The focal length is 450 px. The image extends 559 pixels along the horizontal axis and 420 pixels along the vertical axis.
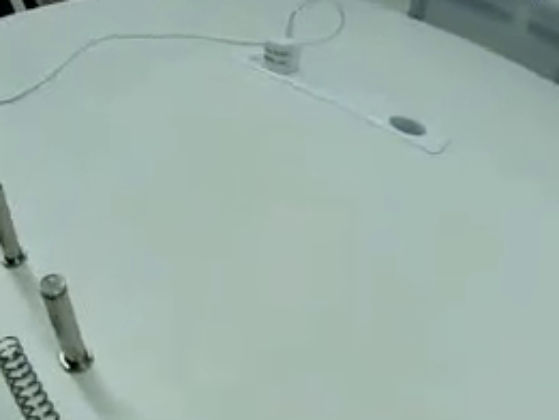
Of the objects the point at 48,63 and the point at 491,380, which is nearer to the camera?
the point at 491,380

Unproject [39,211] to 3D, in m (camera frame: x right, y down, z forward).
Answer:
(-0.163, 0.000, 0.278)

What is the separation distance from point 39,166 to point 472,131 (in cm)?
44.9

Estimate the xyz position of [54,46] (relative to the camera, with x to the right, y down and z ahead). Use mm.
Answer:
(-298, -227, 530)

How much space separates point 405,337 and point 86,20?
25.96 inches

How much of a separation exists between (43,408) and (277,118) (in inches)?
12.87

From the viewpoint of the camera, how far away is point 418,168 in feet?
1.298

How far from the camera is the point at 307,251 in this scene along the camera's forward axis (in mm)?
288

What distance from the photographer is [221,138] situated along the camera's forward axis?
38.2 cm

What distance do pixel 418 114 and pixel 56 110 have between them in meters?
0.385

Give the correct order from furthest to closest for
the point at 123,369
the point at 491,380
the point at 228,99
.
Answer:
the point at 228,99 → the point at 491,380 → the point at 123,369

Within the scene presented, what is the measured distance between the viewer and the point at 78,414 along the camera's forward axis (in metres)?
0.177

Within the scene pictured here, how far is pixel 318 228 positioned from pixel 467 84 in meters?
0.461

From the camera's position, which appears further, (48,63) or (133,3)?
(133,3)

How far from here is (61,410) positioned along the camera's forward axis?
0.579 ft

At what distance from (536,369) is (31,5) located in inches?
103.30

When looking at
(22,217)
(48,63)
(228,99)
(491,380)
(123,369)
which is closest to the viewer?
(123,369)

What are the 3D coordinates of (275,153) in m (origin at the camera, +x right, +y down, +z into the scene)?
(-0.003, -0.047, 0.375)

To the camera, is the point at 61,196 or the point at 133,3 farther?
the point at 133,3

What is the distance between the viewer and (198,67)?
50.4 cm

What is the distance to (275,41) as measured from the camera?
49.4cm

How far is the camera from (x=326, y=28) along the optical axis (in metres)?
0.727

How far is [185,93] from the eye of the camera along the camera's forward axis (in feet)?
1.466
